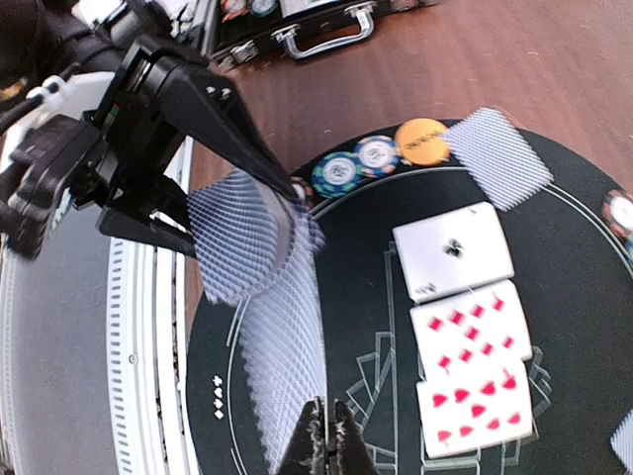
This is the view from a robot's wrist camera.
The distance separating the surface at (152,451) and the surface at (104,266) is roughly 0.231 meters.
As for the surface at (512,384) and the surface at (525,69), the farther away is the surface at (525,69).
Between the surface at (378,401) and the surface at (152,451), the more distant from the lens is the surface at (152,451).
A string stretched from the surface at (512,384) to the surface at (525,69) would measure 0.304 meters.
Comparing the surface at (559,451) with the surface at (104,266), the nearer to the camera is the surface at (559,451).
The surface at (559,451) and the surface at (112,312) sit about 0.472 meters from each other.
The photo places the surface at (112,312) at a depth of 0.340 meters.
